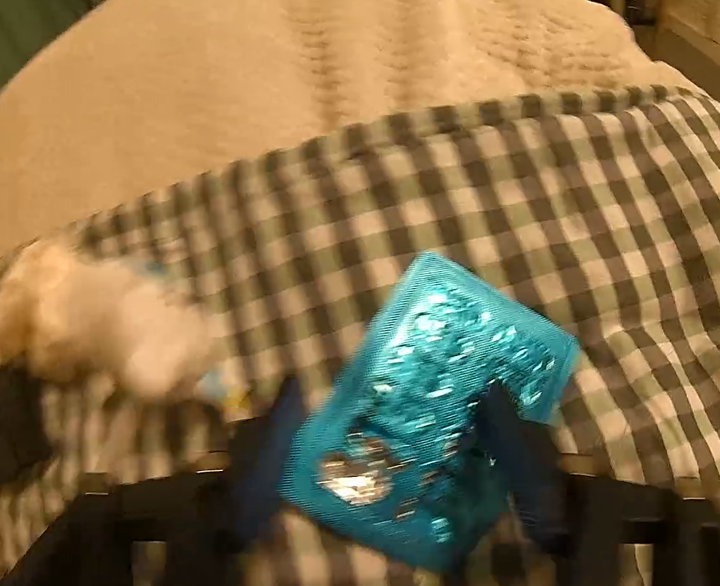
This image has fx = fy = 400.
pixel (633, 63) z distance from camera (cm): 16
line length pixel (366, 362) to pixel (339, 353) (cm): 2
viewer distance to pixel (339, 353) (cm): 13
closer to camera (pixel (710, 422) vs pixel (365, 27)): pixel (710, 422)
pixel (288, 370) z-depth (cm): 13
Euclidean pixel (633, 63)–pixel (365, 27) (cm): 16
